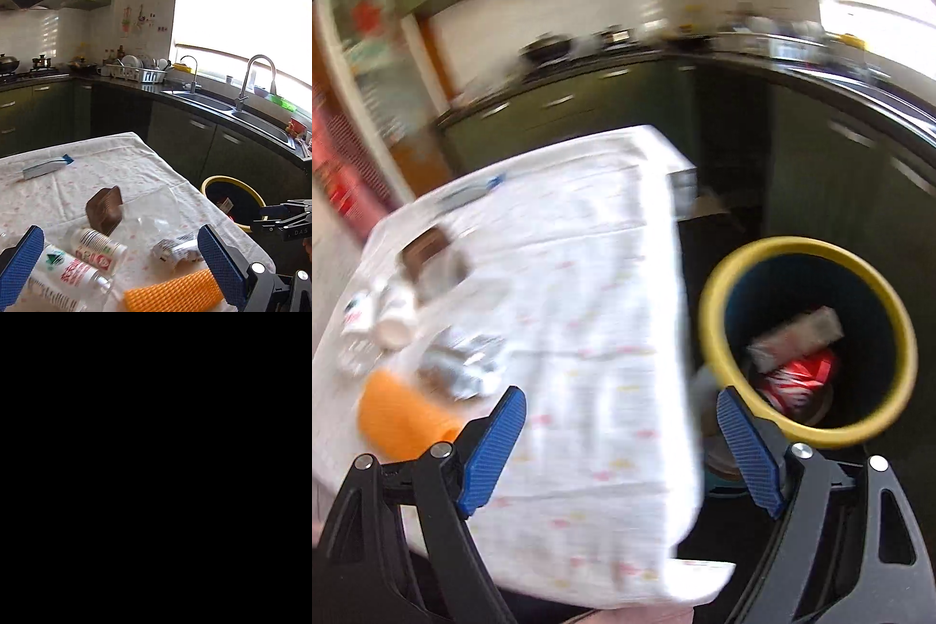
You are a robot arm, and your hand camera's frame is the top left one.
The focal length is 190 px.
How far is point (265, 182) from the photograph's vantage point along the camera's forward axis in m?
0.782

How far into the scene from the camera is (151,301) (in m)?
0.176

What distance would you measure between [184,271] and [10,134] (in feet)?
5.056

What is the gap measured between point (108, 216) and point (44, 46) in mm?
2034

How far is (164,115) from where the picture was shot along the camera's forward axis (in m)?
1.042

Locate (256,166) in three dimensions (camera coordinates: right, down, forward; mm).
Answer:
(470, 34, 795)

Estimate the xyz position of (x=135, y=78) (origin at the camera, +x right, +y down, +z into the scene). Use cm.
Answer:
(-13.3, -60.7, 138.3)

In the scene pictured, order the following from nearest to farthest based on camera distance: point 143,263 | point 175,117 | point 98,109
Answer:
1. point 143,263
2. point 175,117
3. point 98,109

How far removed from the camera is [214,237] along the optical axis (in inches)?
3.75

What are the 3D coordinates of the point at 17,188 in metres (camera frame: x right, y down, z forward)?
(-0.282, 0.062, 0.311)

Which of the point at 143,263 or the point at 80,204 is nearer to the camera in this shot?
the point at 143,263

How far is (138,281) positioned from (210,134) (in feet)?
2.615

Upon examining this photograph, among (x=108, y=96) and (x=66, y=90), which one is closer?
(x=108, y=96)

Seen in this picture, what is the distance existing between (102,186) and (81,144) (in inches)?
6.35

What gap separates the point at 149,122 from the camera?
1128 mm

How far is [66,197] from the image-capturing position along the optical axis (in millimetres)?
326

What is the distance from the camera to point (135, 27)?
1.540m

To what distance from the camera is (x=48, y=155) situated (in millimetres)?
405

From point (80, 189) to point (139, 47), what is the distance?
165.7 centimetres

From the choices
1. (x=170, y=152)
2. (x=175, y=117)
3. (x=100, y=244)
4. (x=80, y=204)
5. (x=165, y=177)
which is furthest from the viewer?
(x=170, y=152)

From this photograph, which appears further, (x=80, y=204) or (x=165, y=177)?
(x=165, y=177)

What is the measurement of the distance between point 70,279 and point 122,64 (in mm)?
1595

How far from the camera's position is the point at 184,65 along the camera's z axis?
4.689 ft
